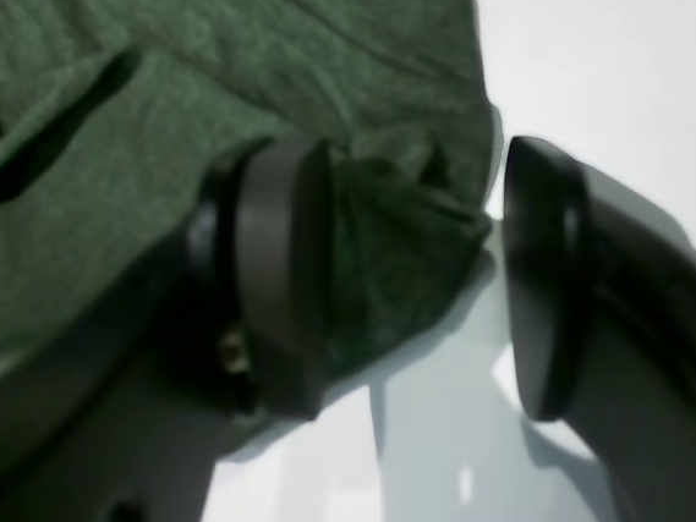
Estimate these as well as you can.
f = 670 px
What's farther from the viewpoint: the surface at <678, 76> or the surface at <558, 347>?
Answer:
the surface at <678, 76>
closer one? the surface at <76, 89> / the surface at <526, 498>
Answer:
the surface at <526, 498>
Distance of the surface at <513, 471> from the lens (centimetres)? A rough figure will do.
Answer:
13 cm
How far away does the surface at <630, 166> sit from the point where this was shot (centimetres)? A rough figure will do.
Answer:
13 cm
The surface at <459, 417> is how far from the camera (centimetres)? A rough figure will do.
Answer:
14 cm
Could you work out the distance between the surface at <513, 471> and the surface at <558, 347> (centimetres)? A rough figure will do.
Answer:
5 cm
